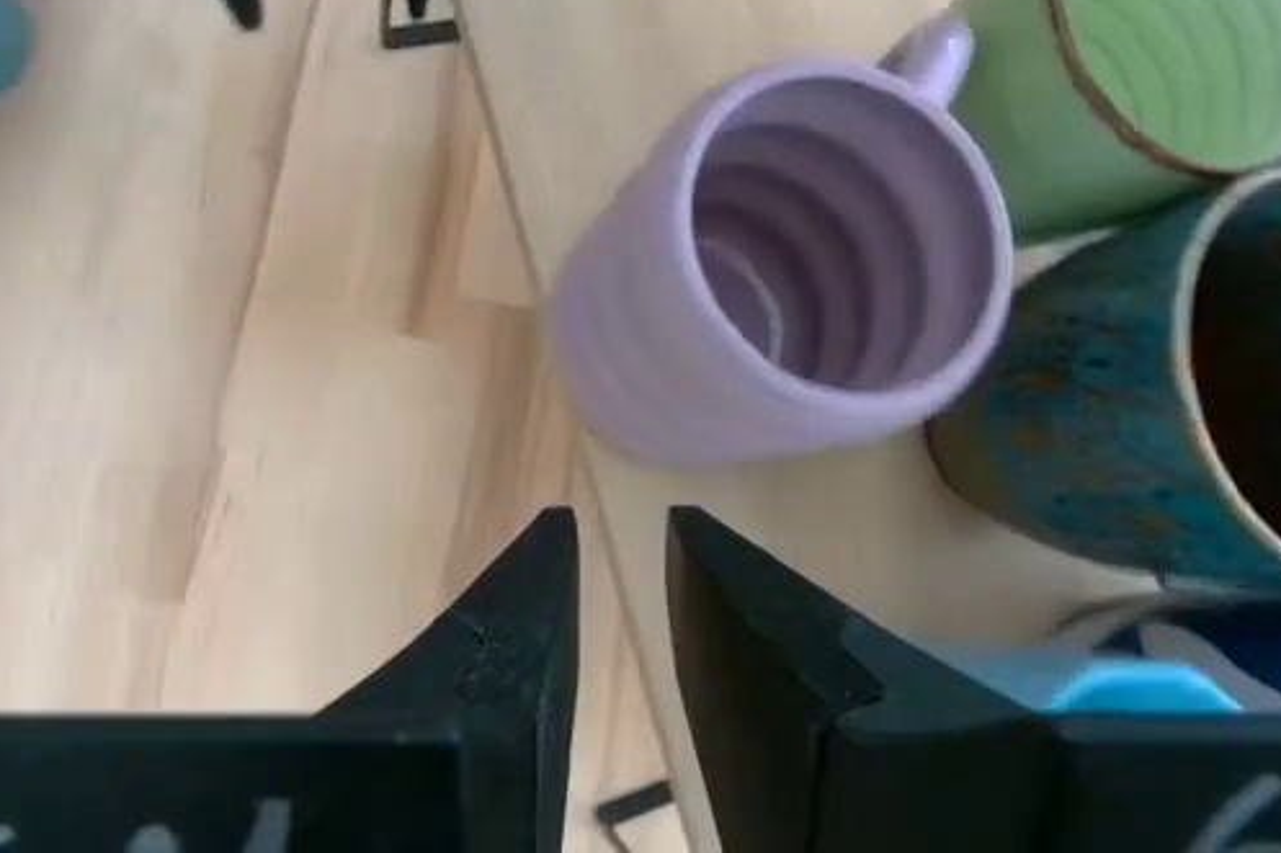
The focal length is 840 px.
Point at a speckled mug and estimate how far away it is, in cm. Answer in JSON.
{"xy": [1161, 431], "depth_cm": 18.0}
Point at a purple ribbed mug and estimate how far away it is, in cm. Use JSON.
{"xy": [777, 313], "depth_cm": 25.2}
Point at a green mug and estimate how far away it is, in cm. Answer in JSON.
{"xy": [1150, 76], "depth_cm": 21.1}
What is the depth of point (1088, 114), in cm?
19.7
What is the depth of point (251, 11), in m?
0.211
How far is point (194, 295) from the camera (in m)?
0.386
